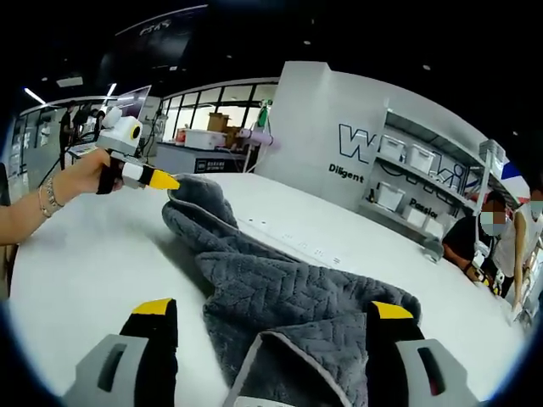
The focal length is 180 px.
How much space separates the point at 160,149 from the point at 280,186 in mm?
2358

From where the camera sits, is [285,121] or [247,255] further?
[285,121]

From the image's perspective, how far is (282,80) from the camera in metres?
2.450

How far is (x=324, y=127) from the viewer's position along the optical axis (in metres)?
2.490

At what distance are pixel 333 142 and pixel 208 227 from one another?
2783 mm

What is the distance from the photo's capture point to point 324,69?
6.947ft

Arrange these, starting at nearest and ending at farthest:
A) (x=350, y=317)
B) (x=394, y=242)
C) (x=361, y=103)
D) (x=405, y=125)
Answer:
1. (x=350, y=317)
2. (x=394, y=242)
3. (x=405, y=125)
4. (x=361, y=103)

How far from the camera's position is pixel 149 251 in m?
0.239

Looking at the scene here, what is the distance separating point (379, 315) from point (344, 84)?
3.224 metres

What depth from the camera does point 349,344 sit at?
5.26 inches

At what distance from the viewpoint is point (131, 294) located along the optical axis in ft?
0.508

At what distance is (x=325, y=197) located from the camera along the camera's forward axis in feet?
8.992

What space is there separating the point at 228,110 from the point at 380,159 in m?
3.725

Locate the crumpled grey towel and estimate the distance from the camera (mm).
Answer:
(280, 297), 176 mm

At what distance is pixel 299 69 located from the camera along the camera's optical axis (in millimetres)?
2276

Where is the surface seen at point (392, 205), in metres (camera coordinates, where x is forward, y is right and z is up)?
(1.901, 1.534, 0.153)

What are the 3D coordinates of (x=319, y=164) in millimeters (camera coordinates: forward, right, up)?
(2670, 749, 849)

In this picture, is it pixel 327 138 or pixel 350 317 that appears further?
pixel 327 138
